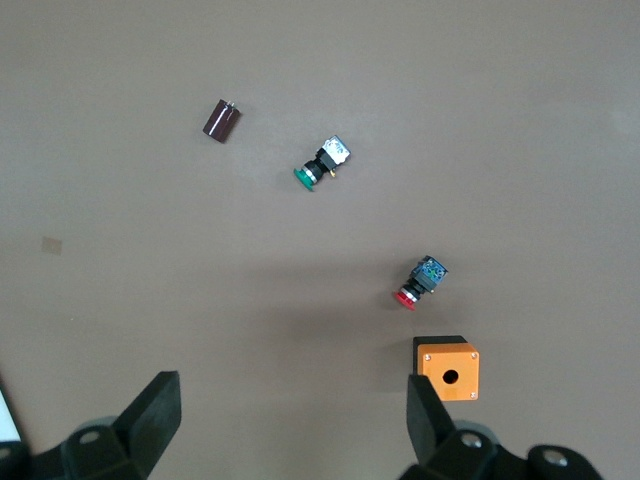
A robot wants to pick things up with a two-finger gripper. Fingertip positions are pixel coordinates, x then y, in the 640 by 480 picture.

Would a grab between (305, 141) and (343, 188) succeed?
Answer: Yes

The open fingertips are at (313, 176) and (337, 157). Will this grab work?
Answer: No

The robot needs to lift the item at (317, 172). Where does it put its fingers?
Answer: [[310, 149], [338, 181]]

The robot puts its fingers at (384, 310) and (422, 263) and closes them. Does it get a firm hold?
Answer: No

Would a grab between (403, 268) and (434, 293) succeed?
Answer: Yes

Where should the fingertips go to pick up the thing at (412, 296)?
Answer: [[400, 267], [438, 293]]

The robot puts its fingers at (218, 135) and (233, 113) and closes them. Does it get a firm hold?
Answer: No

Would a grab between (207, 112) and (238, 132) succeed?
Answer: Yes

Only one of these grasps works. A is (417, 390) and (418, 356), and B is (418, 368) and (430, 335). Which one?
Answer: B

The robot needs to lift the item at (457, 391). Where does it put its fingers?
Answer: [[424, 376], [481, 357]]

